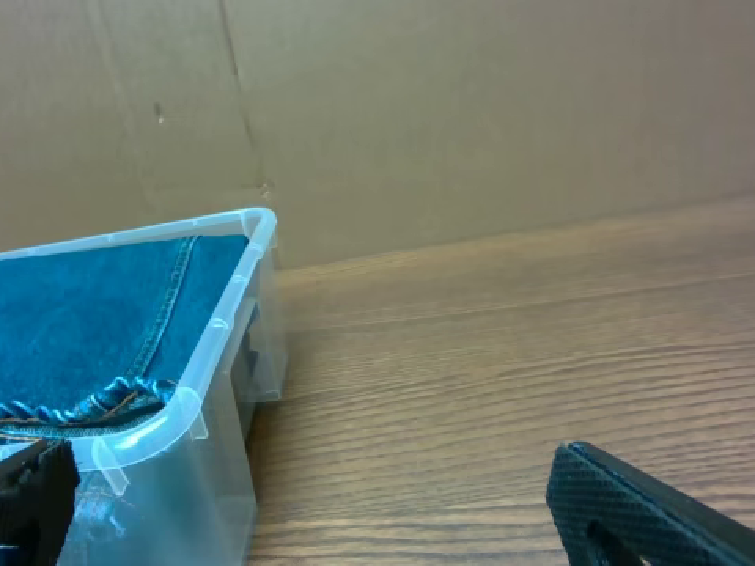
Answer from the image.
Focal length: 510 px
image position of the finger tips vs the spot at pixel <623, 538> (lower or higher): Higher.
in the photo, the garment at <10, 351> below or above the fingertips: Above.
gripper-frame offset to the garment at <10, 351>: Left 185 mm, then down 96 mm, then forward 190 mm.
